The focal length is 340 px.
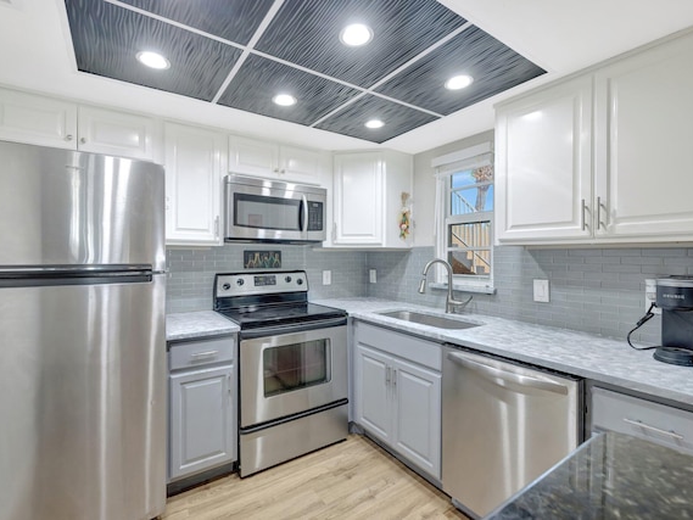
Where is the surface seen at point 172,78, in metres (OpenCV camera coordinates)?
(-0.86, -0.89, 1.65)

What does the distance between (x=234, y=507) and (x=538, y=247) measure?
2244 millimetres

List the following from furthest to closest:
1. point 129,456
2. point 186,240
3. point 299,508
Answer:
1. point 186,240
2. point 299,508
3. point 129,456

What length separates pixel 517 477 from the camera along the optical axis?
1.48m

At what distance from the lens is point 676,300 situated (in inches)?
54.3

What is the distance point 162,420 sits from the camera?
5.32 ft

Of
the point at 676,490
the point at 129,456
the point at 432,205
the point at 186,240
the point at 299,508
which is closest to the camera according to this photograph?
the point at 676,490

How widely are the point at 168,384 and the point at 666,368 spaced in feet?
7.25

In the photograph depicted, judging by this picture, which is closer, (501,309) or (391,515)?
(391,515)

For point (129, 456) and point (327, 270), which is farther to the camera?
point (327, 270)

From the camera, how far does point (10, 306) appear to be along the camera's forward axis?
1.26 metres

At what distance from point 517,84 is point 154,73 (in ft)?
5.86

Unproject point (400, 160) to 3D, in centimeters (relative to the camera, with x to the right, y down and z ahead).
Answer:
(45, -84, 287)

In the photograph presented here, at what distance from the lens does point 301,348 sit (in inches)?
88.7

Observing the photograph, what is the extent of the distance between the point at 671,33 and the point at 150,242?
2.30 meters

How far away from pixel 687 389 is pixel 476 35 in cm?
143

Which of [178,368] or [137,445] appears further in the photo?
[178,368]

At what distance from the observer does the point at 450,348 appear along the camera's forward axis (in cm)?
178

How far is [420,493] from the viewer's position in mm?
1918

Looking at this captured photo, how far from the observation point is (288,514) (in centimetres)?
174

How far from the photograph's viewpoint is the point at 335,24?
4.26ft

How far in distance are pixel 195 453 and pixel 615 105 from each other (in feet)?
8.75

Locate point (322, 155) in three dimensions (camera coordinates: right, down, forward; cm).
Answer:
(-20, -84, 274)
